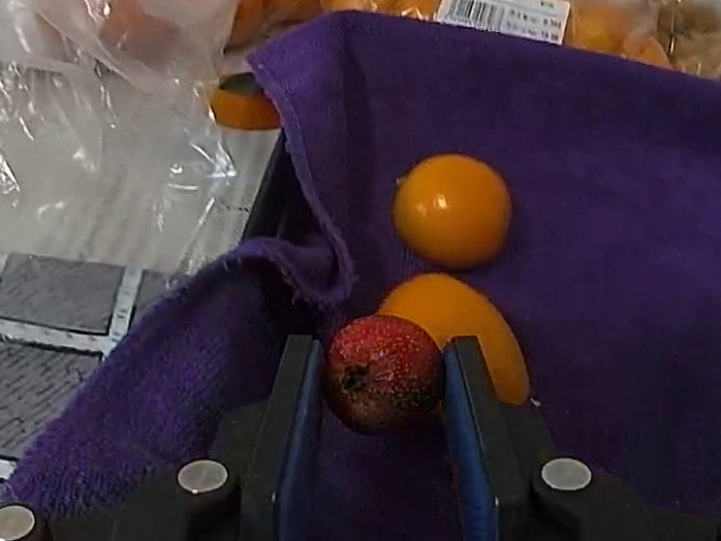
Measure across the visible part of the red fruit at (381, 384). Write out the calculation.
Actual size ≈ 2.2 cm
Edges: (381, 315), (381, 434)
Size in pixels = 434 - 315 = 119 px
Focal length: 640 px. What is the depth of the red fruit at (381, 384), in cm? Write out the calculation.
Depth = focal length * actual size / size in pixels = 640 * 2.2 / 119 = 11.8 cm
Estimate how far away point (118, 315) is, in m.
0.16
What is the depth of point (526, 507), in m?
0.07
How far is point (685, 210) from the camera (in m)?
0.22
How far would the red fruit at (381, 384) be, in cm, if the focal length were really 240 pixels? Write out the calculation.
Depth = focal length * actual size / size in pixels = 240 * 2.2 / 119 = 4.4 cm
